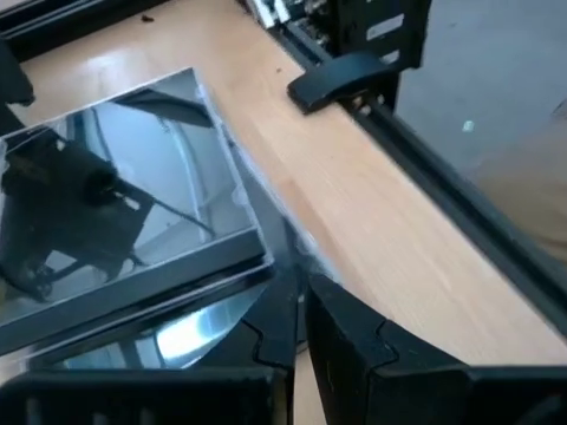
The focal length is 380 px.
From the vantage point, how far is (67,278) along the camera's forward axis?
0.157 m

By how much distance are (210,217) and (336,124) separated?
3.46 inches

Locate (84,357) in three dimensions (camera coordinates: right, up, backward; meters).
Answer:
(-0.079, -0.057, -0.145)

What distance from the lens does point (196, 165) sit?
18.5 cm

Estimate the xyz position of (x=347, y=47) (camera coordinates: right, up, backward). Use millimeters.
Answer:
(71, 183, -431)

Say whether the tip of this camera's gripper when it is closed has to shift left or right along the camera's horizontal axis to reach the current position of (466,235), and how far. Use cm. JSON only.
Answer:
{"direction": "right", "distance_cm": 7.0}

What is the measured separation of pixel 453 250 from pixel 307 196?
0.214ft

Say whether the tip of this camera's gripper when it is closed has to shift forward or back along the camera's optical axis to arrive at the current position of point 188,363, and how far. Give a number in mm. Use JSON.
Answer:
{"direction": "forward", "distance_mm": 29}

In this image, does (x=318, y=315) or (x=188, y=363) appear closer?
(x=318, y=315)

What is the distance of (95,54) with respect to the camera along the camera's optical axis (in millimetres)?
301

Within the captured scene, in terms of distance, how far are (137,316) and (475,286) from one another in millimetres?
128

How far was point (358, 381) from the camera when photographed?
6.6cm

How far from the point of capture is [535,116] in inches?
50.29

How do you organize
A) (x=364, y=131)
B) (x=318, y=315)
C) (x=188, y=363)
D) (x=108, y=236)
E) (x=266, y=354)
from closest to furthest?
(x=266, y=354)
(x=318, y=315)
(x=188, y=363)
(x=108, y=236)
(x=364, y=131)

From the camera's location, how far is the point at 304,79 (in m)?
0.222

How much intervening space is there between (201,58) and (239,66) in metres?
0.034

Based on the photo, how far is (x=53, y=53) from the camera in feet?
1.037

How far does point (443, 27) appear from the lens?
1648 mm

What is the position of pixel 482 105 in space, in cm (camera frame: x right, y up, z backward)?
(67.5, 36.4, -134.0)

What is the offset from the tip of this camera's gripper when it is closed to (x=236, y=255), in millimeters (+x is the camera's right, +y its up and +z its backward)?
(-22, 4, -38)

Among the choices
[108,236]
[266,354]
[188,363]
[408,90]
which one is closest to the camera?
[266,354]

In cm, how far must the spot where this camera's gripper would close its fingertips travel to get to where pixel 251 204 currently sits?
6.1

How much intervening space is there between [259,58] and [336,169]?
11.4cm

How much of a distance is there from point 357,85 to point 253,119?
0.200ft

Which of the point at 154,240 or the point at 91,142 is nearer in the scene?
the point at 154,240

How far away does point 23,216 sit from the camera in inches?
7.13
